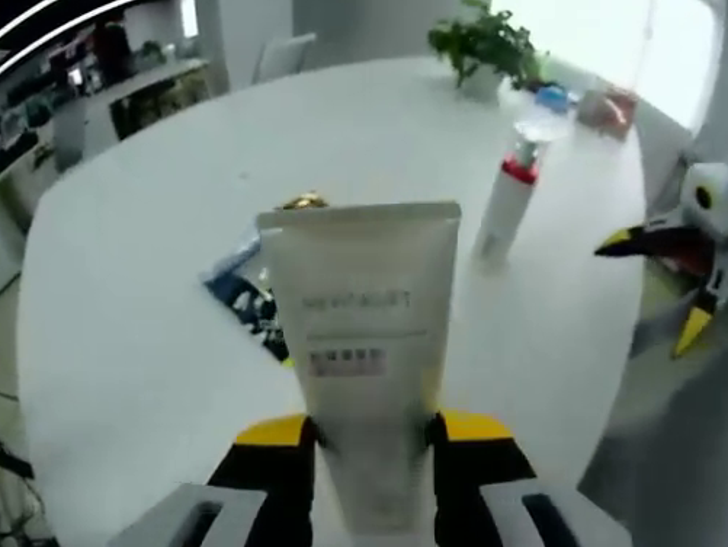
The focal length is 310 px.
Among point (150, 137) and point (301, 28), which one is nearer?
point (150, 137)

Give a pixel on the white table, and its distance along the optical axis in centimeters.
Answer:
(134, 319), 28.6 centimeters

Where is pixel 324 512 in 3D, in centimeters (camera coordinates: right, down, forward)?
(-2.9, 18.3, 18.4)

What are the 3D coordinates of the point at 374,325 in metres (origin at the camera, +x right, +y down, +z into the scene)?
(0.003, 0.015, 0.092)

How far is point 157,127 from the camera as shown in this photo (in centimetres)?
69.0

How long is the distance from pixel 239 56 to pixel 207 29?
466 millimetres

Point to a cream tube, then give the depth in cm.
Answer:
(364,346), 9.3 cm

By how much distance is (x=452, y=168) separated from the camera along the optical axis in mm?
500

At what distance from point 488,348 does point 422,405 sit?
208 millimetres

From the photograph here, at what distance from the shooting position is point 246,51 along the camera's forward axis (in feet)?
6.923

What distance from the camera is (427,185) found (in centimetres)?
45.8

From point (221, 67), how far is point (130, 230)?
2.632m

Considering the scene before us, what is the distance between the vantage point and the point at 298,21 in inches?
105.35

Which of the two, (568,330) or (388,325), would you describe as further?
(568,330)

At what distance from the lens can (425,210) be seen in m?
0.087

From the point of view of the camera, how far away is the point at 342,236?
0.087 m

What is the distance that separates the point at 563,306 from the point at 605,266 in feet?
0.455

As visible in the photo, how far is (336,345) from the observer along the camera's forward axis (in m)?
0.093

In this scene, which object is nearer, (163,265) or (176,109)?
(163,265)
